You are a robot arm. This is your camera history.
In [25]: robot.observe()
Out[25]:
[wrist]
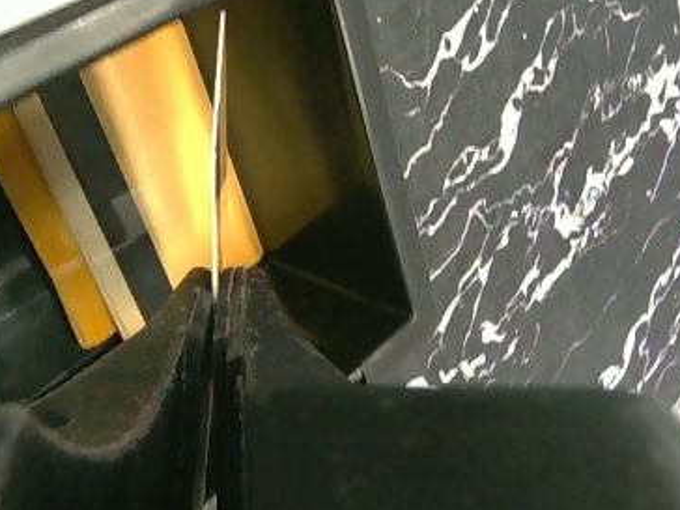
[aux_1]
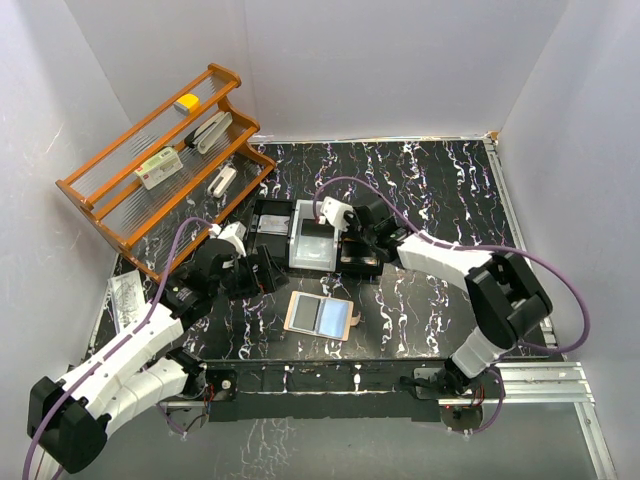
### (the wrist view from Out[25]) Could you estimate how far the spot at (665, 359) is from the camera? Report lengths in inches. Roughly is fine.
22 inches

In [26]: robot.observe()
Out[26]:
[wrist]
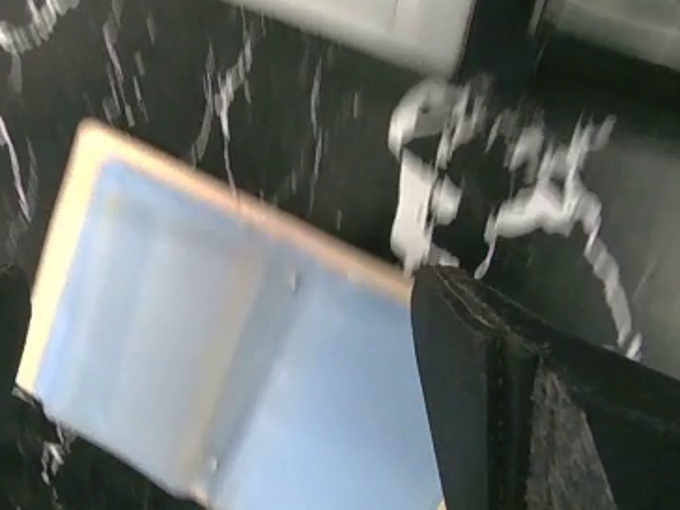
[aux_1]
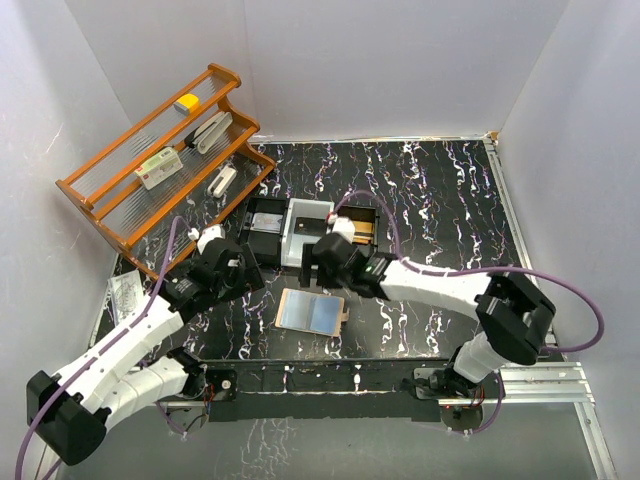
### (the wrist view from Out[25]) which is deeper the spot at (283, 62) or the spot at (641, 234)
the spot at (641, 234)

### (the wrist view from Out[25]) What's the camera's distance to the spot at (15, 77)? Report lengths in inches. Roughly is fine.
5 inches

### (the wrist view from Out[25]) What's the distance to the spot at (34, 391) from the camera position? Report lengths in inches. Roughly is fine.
8 inches

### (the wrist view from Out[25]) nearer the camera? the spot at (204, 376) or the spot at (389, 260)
the spot at (204, 376)

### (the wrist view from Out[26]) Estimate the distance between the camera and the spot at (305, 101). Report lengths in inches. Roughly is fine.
8 inches

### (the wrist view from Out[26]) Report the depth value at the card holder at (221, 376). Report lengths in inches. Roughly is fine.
9 inches

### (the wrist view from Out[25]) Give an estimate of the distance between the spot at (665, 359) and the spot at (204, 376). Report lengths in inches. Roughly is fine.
21 inches

